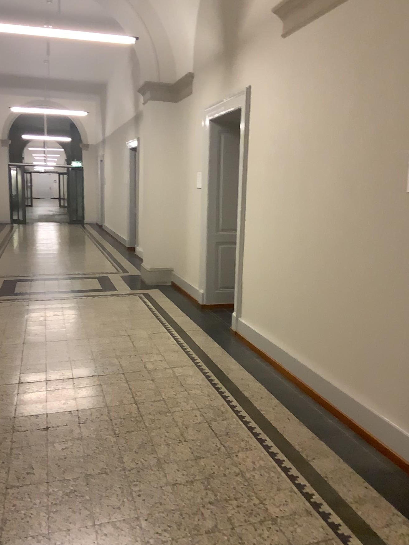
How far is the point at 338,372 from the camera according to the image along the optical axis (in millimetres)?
3482

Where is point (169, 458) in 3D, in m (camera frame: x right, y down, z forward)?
(-0.20, 1.05, 2.84)

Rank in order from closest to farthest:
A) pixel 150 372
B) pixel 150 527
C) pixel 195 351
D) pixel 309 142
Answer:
1. pixel 150 527
2. pixel 309 142
3. pixel 150 372
4. pixel 195 351

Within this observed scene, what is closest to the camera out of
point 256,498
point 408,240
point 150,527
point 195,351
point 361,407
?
point 150,527

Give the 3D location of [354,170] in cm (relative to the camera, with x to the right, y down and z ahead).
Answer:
(98, -67, 322)

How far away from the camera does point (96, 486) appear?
257 centimetres

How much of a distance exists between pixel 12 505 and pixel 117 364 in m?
1.88

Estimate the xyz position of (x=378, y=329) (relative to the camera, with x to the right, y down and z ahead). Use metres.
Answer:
(1.06, 0.35, 3.04)

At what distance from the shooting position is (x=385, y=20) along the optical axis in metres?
2.89

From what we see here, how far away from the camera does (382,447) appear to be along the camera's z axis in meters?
2.94

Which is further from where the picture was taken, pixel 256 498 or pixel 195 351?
pixel 195 351

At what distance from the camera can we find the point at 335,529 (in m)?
2.29

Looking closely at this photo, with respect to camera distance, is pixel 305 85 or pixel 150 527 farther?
pixel 305 85

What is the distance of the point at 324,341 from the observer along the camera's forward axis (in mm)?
3664

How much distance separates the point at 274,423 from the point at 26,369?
2081 millimetres

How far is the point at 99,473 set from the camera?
2686 millimetres

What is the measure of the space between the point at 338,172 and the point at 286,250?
3.17 feet

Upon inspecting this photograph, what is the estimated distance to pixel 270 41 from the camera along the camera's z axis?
14.5ft

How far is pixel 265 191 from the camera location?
4.57 metres

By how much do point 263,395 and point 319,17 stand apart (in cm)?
282

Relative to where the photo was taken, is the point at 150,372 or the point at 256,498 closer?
the point at 256,498

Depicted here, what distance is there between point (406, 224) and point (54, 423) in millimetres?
2459

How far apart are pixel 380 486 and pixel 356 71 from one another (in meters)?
2.47
